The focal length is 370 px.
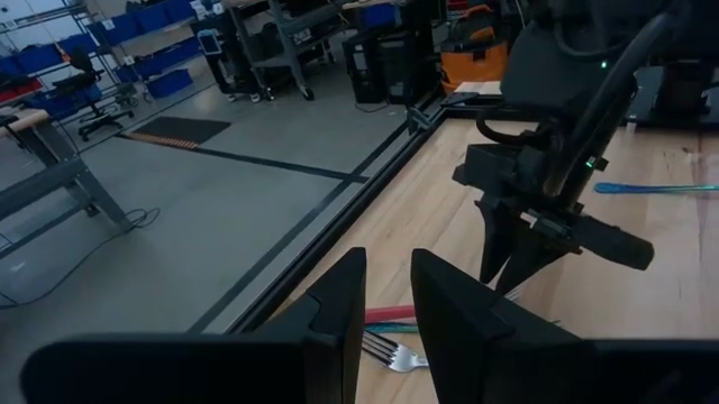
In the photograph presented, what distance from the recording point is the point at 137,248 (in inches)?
87.06

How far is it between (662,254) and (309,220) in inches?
70.06

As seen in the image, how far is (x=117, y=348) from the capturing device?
0.03 meters

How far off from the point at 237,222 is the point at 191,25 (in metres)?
2.82

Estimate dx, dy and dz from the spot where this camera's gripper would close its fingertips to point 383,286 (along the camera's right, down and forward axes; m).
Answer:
(0.016, 0.077, 0.320)

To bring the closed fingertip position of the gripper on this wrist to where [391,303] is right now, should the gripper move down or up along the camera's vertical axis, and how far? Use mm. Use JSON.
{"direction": "down", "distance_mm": 91}

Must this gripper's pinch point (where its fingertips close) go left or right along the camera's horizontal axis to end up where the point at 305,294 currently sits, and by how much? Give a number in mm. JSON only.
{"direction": "left", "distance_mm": 22}

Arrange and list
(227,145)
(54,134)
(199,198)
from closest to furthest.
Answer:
1. (54,134)
2. (199,198)
3. (227,145)

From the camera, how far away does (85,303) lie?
1.89 m

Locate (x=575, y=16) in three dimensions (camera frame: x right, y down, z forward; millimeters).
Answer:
(138, -122, 232)

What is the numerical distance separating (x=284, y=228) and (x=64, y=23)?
13.956 ft

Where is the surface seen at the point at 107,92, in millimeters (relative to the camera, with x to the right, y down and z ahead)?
(-3216, -1429, 4550)

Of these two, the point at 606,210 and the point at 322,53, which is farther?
the point at 322,53

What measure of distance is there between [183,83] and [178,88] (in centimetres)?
10.4

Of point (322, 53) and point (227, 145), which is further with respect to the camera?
point (322, 53)

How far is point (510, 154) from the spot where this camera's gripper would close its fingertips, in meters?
0.21

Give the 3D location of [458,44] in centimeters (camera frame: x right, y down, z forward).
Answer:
(65.9, -109.5, 245.7)

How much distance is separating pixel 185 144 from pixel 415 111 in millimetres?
3324

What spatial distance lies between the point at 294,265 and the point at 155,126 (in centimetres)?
443.0

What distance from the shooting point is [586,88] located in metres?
0.23

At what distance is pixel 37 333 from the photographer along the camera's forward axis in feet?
5.87

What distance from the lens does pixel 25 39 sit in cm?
391.8

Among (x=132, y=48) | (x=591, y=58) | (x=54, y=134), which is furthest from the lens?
(x=132, y=48)

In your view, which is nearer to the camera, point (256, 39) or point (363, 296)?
point (363, 296)

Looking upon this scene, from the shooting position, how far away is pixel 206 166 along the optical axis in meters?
2.95

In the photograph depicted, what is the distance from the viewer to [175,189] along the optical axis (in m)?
2.75

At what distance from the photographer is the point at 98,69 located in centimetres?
445.2
